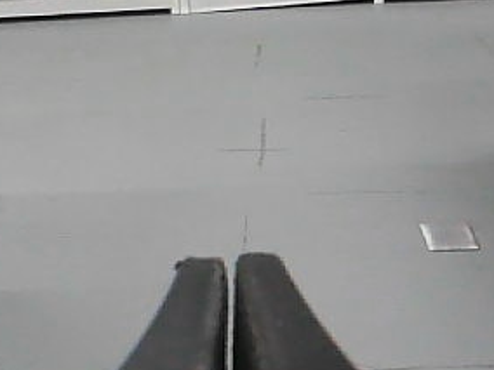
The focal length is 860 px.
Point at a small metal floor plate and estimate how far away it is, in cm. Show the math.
Location: (442, 235)
Edge pixels: (423, 237), (475, 237)
Span in the image = 475 - 423 = 52 px
Actual span ~ 11.6 cm
Depth = focal length * actual span / span in the image = 860 * 11.6 / 52 = 191.8 cm
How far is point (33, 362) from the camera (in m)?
1.648
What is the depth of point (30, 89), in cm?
314.5
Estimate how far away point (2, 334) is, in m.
1.738
